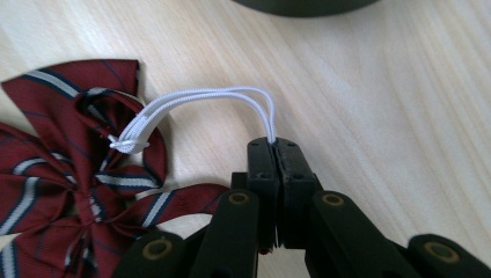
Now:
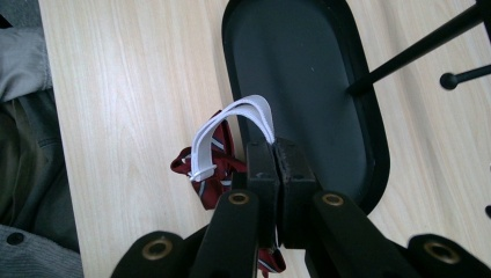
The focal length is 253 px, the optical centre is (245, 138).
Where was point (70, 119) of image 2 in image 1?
out of view
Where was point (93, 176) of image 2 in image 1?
out of view
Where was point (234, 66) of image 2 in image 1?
out of view
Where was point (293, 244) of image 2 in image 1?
on the gripper
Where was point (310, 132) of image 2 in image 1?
out of view
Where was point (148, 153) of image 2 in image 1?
out of view
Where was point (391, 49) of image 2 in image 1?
out of view
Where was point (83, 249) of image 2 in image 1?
out of view
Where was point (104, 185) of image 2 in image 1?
out of view
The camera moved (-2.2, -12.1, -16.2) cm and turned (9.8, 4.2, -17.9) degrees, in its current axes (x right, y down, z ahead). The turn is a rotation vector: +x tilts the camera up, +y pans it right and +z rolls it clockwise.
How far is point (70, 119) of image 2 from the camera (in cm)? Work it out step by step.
Match in image 1: out of view, so can't triangulate
Depth ≈ 28.4 cm
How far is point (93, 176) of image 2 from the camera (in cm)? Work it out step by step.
Match in image 1: out of view, so can't triangulate
Depth ≈ 27.9 cm
